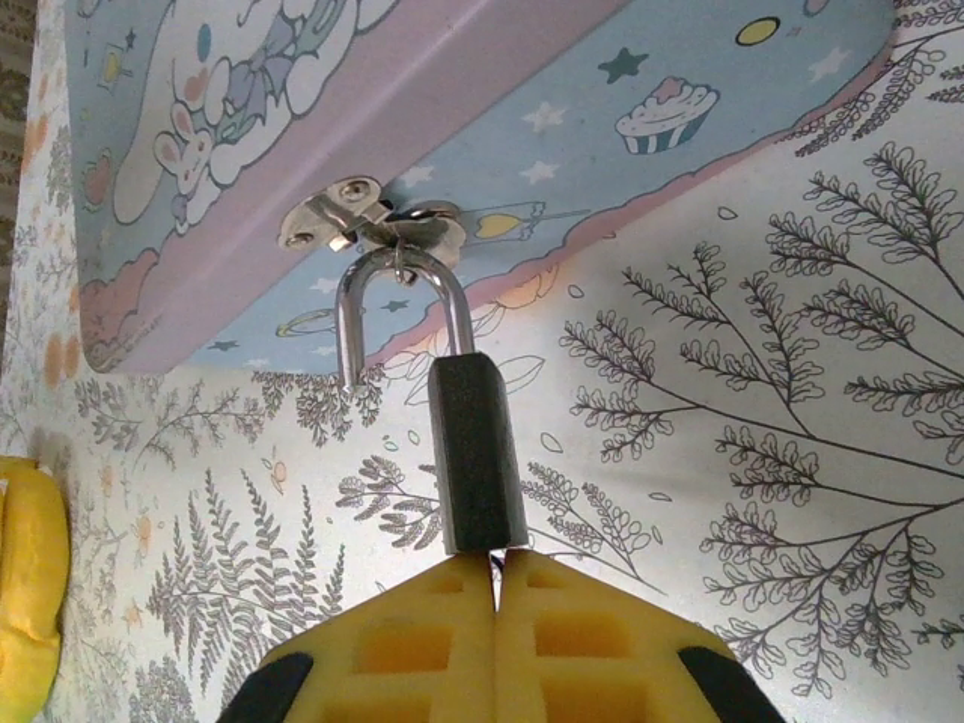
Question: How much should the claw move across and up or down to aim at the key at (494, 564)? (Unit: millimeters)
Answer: Right by 0 millimetres / up by 7 millimetres

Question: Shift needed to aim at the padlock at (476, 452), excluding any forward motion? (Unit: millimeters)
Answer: Left by 3 millimetres / up by 21 millimetres

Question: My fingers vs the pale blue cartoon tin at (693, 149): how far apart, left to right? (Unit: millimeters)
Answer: Right by 39 millimetres

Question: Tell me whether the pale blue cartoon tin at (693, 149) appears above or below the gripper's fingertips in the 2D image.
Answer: Above

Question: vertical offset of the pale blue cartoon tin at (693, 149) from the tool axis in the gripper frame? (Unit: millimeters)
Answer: Up by 61 millimetres

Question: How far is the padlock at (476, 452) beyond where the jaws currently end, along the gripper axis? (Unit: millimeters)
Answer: 7 millimetres

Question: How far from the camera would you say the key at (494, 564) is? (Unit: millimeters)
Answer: 88 millimetres

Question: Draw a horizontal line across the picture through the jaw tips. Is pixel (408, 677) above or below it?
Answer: Below

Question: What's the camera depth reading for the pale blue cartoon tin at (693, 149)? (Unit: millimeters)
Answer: 111 millimetres

